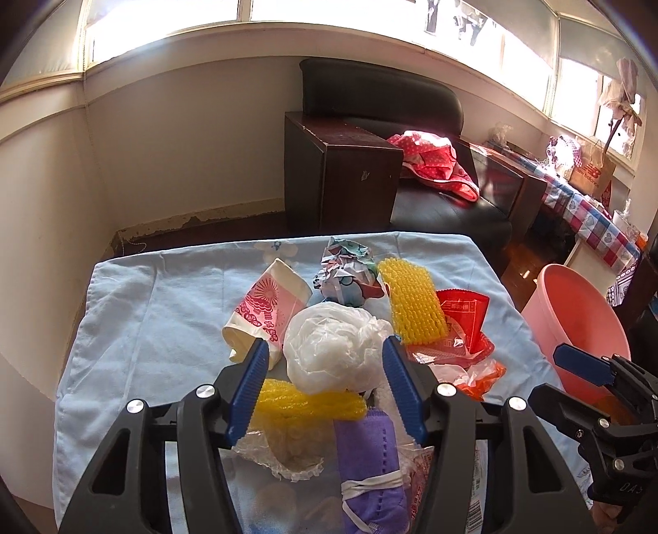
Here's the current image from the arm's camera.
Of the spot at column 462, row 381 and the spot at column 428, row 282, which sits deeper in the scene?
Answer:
The spot at column 428, row 282.
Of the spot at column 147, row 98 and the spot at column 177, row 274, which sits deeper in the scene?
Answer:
The spot at column 147, row 98.
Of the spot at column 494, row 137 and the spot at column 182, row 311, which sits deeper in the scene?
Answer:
The spot at column 494, row 137.
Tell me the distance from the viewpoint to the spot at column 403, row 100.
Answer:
85.9 cm.
